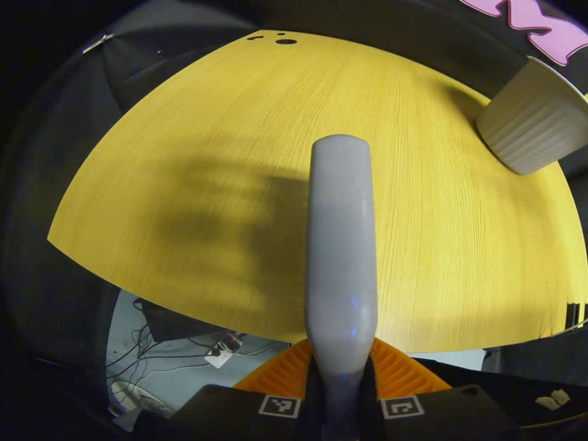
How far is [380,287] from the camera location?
0.208 metres

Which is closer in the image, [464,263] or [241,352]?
[464,263]

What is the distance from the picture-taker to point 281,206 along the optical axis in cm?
23.8

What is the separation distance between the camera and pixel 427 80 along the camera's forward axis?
1.293 ft

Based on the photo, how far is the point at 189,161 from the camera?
0.823ft

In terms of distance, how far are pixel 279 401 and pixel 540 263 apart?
0.465 meters

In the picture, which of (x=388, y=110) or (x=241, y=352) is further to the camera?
(x=241, y=352)

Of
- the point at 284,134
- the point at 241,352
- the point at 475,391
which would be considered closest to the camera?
the point at 475,391

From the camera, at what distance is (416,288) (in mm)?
209

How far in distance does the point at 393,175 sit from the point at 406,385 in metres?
0.256

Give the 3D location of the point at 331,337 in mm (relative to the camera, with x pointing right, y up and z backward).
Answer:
(14, -55, -85)

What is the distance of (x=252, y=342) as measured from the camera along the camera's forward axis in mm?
851

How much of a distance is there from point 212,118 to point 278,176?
0.146m

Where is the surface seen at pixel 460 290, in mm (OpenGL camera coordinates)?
(189, -92, -209)

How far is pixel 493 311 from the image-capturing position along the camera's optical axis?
19.7 cm

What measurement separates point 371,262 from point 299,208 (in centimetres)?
14.7

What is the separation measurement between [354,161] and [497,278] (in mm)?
286

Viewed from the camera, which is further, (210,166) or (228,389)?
(210,166)

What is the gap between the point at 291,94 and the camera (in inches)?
12.26

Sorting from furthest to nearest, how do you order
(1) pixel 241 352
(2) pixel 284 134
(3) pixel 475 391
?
(1) pixel 241 352 → (2) pixel 284 134 → (3) pixel 475 391

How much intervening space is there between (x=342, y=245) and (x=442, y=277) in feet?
0.632

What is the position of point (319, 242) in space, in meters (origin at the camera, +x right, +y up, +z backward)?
(0.011, -0.011, -0.102)

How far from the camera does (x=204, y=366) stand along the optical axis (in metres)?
0.786
